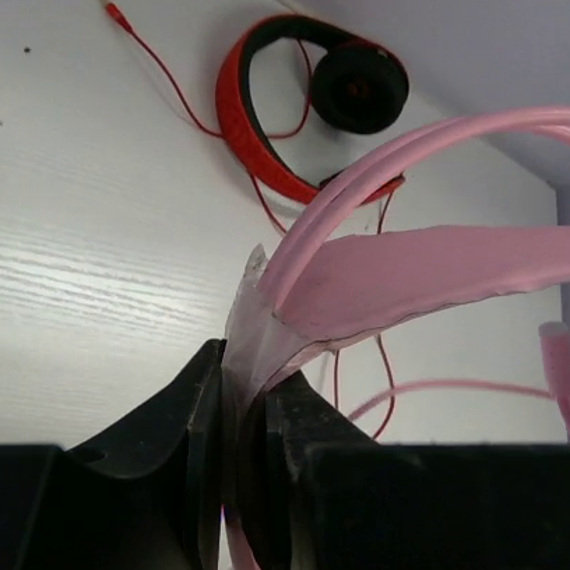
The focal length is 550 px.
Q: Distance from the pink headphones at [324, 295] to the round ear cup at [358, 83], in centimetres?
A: ~42.4 centimetres
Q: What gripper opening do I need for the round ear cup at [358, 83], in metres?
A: ~0.086 metres
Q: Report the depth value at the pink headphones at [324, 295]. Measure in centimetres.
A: ~12.7 centimetres
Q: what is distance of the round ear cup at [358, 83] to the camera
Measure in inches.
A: ~19.6 inches
